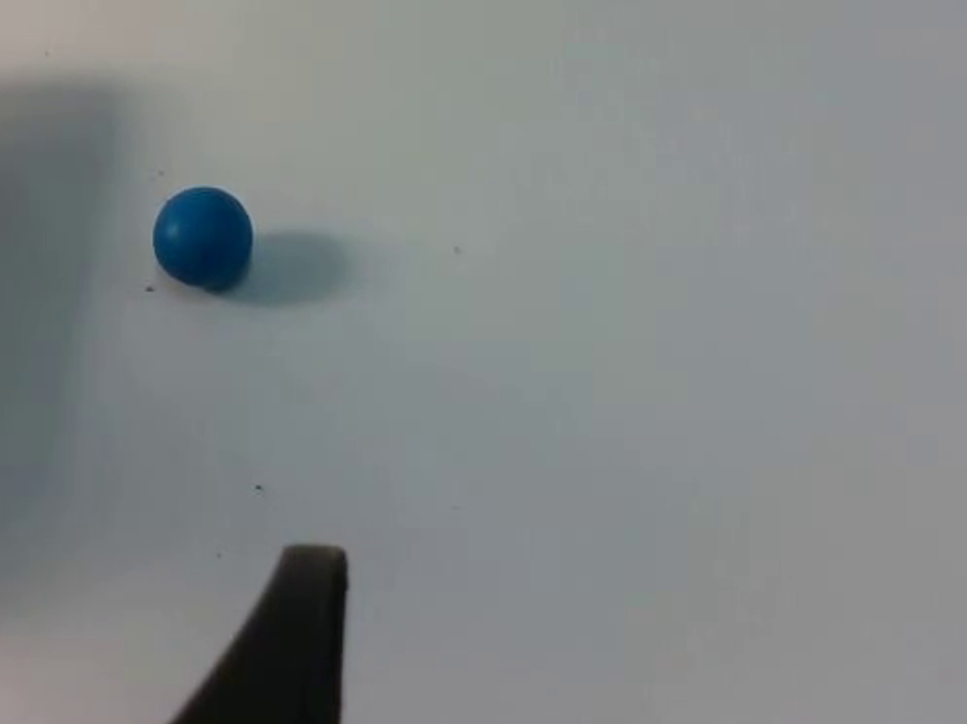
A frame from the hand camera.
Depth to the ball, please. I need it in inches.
18.3 inches
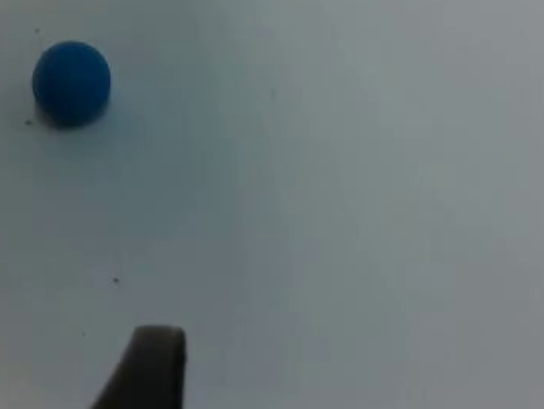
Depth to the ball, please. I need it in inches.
18.5 inches
